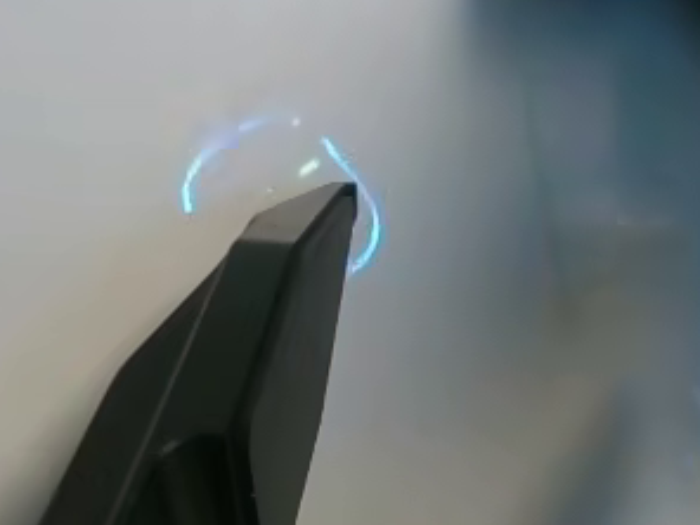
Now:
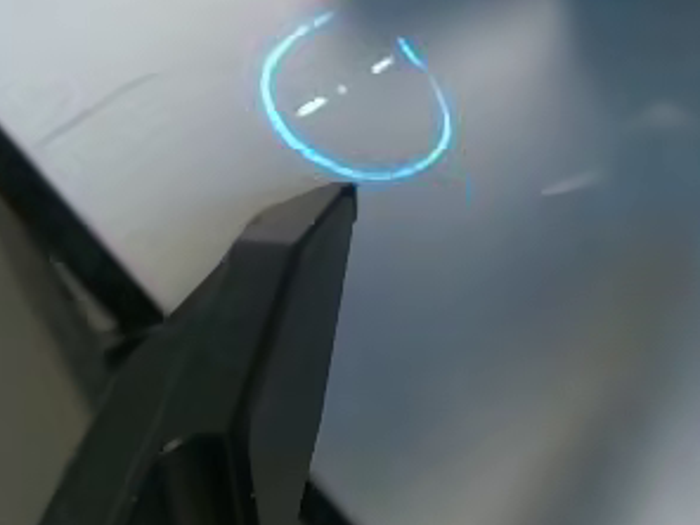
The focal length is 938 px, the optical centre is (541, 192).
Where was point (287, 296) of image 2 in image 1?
on the gripper
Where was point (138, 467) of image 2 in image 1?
on the gripper
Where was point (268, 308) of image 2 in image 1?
on the gripper
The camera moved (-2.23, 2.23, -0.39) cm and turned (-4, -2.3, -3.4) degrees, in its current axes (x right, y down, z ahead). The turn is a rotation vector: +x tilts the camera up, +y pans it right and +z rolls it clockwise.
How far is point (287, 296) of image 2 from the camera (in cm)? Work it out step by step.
Match in image 1: it moves with the camera, so can't triangulate
Depth by eye ~ 9.4 cm
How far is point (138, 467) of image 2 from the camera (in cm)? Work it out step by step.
Match in image 1: it moves with the camera, so can't triangulate
Depth by eye ~ 7.3 cm
